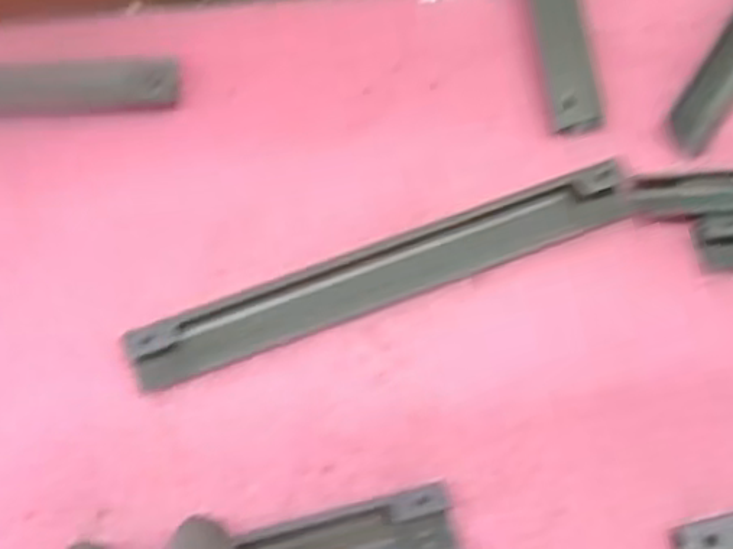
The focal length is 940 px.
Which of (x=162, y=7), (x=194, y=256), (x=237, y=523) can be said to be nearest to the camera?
(x=237, y=523)

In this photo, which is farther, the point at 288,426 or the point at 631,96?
the point at 631,96

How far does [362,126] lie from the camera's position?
28.0 centimetres

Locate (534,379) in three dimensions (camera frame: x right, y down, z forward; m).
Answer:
(0.045, 0.028, 0.256)

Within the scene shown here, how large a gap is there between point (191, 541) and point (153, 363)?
5.3 centimetres

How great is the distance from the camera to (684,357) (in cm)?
26.0

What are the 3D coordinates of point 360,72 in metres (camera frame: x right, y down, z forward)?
(-0.002, -0.061, 0.286)

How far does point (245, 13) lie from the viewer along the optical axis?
0.294 m

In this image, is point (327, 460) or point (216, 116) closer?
point (327, 460)

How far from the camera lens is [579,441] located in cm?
25.0

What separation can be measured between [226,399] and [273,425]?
15mm

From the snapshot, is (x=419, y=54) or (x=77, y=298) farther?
(x=419, y=54)

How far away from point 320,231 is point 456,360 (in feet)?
0.176

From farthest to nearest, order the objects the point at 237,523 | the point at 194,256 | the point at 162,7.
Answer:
1. the point at 162,7
2. the point at 194,256
3. the point at 237,523

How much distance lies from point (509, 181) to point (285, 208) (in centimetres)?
6.6

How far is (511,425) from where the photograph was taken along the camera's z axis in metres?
0.252

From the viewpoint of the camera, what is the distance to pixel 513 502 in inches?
9.73

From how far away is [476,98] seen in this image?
0.933 ft

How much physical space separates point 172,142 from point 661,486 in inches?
6.57

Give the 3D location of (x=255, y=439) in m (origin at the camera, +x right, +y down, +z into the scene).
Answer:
(-0.030, 0.044, 0.250)

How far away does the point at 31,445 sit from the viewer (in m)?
0.246

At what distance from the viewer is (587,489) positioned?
0.247 meters

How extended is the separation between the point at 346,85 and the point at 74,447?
131mm
